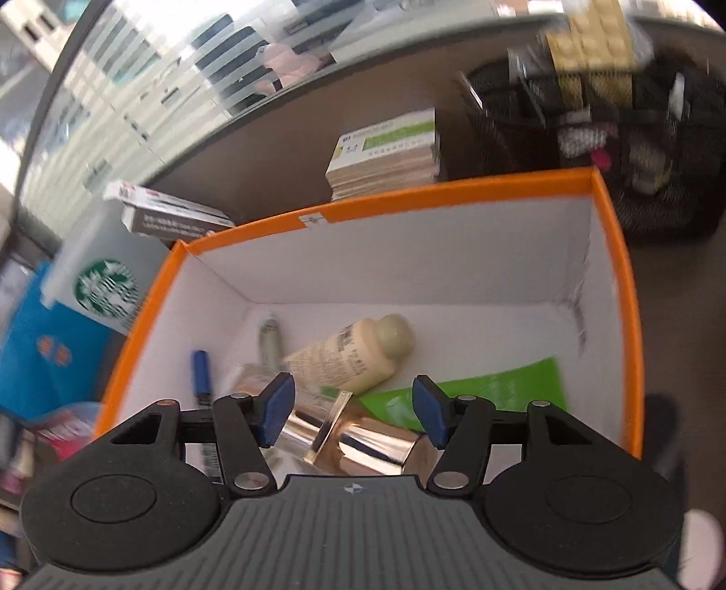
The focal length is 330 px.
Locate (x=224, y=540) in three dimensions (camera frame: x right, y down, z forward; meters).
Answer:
(-0.018, 0.035, 0.038)

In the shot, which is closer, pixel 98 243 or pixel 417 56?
pixel 417 56

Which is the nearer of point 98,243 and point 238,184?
point 98,243

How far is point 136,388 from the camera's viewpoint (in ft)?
0.705

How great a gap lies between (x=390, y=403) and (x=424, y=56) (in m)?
0.242

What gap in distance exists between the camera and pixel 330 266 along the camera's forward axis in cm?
21.2

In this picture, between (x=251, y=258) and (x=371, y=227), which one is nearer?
(x=371, y=227)

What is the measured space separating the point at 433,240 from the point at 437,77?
0.494 ft

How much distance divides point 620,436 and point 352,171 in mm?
246

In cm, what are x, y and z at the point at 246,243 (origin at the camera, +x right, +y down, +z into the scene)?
(-6.9, -3.8, 21.5)

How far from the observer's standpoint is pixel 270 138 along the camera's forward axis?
29.5 cm

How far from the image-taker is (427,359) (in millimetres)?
208

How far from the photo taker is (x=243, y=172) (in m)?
0.338

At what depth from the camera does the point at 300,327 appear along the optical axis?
0.276m

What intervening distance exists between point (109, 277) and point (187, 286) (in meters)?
0.108

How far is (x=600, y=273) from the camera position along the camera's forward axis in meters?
0.106

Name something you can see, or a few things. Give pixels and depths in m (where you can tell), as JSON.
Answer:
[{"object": "shiny gold bottle", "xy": [363, 440]}, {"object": "black mesh organiser", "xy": [612, 135]}, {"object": "cream bottle", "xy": [354, 354], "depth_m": 0.193}, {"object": "green packet", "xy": [475, 390]}, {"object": "blue stick", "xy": [203, 371], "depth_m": 0.257}]

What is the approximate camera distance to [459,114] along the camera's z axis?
0.233m
